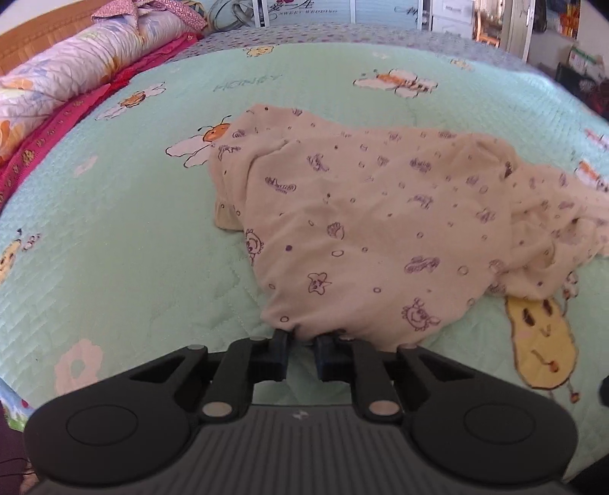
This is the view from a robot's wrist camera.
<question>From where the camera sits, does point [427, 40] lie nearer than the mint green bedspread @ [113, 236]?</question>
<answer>no</answer>
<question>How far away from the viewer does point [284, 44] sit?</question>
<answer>approximately 65.4 centimetres</answer>
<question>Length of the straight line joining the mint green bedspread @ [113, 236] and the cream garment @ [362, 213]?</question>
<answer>approximately 21.4 centimetres</answer>
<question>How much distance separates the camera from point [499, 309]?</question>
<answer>approximately 14.8 centimetres</answer>
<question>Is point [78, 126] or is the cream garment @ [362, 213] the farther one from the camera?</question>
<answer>point [78, 126]</answer>
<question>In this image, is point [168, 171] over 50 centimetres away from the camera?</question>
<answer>no</answer>
